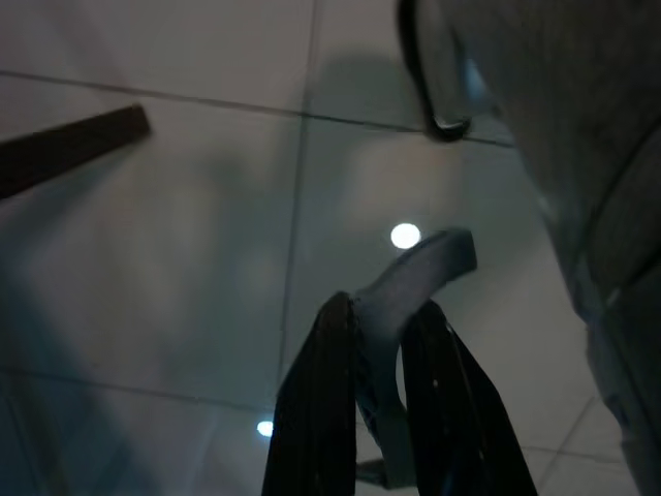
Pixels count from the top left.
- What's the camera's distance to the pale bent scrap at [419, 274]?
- Approximately 9.0 cm.
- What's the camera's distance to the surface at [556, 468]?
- Approximately 81.9 cm.
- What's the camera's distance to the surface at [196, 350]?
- Approximately 81.6 cm.
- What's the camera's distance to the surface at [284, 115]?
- Approximately 55.8 cm.
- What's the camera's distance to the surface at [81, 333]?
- Approximately 83.2 cm.
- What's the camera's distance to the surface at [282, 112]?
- Approximately 55.6 cm.
